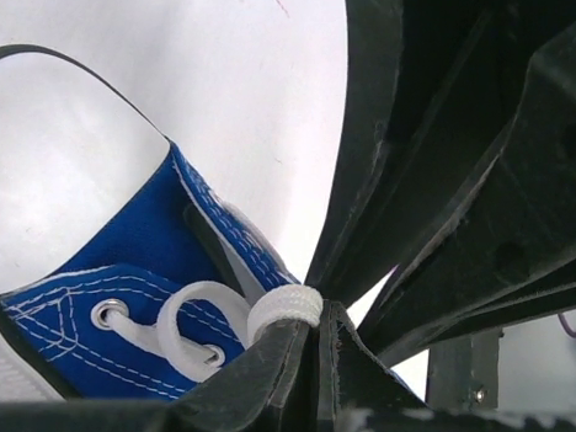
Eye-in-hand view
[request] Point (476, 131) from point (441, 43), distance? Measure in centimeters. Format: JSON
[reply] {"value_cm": 2.8}
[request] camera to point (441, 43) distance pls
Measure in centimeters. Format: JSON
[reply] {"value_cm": 10.0}
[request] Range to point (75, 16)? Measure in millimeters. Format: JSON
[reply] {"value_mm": 204}
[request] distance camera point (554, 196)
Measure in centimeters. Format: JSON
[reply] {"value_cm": 7.9}
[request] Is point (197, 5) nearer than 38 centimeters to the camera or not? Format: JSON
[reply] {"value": true}
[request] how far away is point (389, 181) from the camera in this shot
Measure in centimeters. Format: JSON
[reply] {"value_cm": 12.3}
